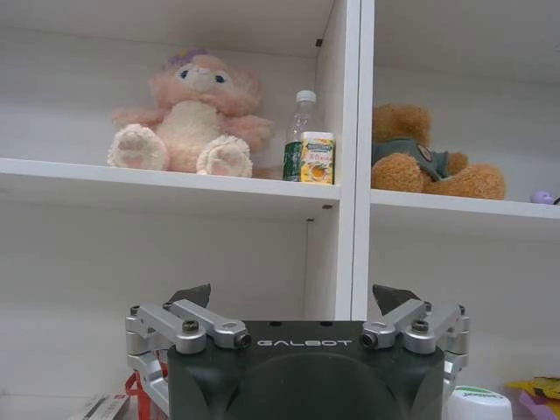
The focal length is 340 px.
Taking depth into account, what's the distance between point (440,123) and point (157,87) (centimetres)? 55.3 centimetres or so.
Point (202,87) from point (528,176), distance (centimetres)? Estimated: 66.8 centimetres.
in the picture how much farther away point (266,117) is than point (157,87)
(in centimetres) Roughly 10.2 centimetres farther from the camera.
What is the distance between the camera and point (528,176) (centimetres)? Roughly 69.9 centimetres.
